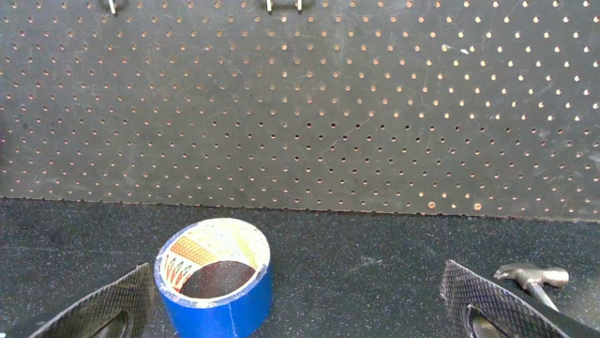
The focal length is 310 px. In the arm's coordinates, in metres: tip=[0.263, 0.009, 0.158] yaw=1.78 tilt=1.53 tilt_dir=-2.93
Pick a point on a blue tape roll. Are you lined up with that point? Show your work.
Blue tape roll: pixel (216, 276)
Spot straight below the gripper: below the picture
Offset right in the picture ≈ -0.080 m
Offset up in the picture ≈ 0.124 m
Picture right, in the arm's axes = (cos(yaw), sin(yaw)) = (cos(1.78), sin(1.78)) = (-0.208, 0.978)
Picture up, in the arm's axes = (-sin(yaw), cos(yaw)) = (-0.978, -0.208)
Move = offset right × picture right + offset up × picture up = -0.080 × (-0.208, 0.978) + 0.124 × (-0.978, -0.208) = (-0.105, -0.104) m
New position = tip + move = (0.263, 0.009) + (-0.105, -0.104) = (0.158, -0.095) m
Length of the move = √((-0.105)² + (-0.104)²) = 0.148 m
Lined up (within 0.02 m)? 0.148 ≥ 0.02, so no
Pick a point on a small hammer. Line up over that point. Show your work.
Small hammer: pixel (532, 280)
Spot straight below the gripper: below the picture
Offset right in the picture ≈ 0.200 m
Offset up in the picture ≈ 0.115 m
Picture right, in the arm's axes = (cos(yaw), sin(yaw)) = (cos(1.78), sin(1.78)) = (-0.208, 0.978)
Picture up, in the arm's axes = (-sin(yaw), cos(yaw)) = (-0.978, -0.208)
Move = offset right × picture right + offset up × picture up = 0.200 × (-0.208, 0.978) + 0.115 × (-0.978, -0.208) = (-0.154, 0.172) m
New position = tip + move = (0.263, 0.009) + (-0.154, 0.172) = (0.109, 0.181) m
Length of the move = √((-0.154)² + 0.172²) = 0.231 m
Lined up before the move (within 0.02 m)? 0.231 ≥ 0.02, so no
